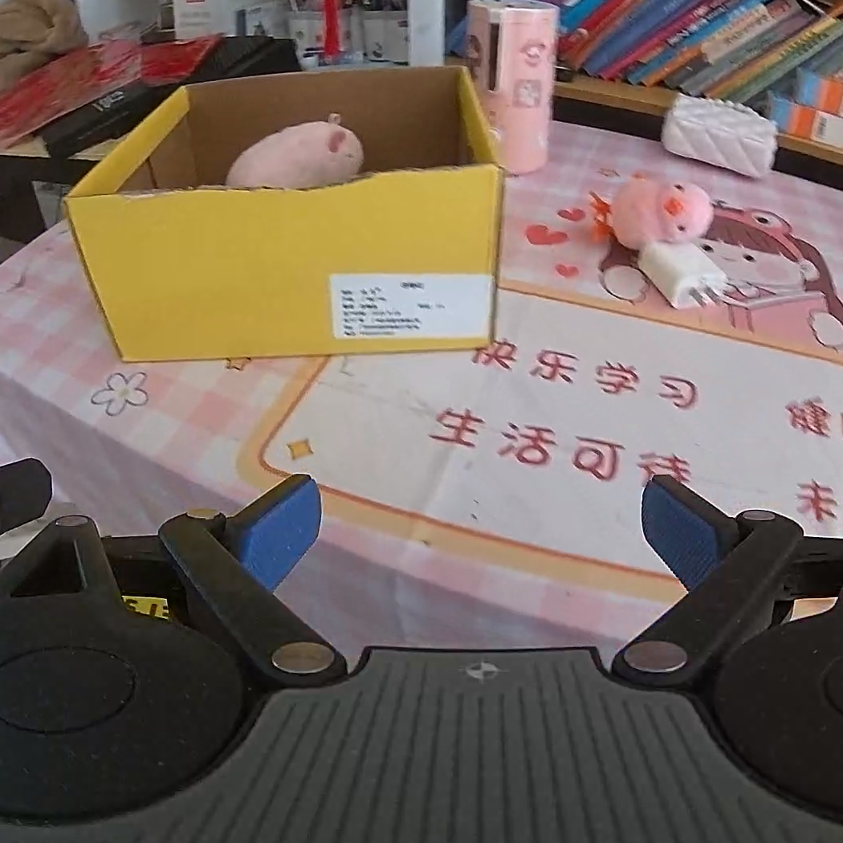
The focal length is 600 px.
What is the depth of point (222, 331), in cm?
32.5
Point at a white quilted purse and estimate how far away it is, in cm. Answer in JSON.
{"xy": [721, 133], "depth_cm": 56.7}
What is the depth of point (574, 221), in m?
0.488
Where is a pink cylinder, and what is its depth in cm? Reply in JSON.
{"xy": [512, 85], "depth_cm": 49.6}
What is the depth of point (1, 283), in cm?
40.0
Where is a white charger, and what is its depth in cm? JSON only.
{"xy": [685, 278], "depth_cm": 38.5}
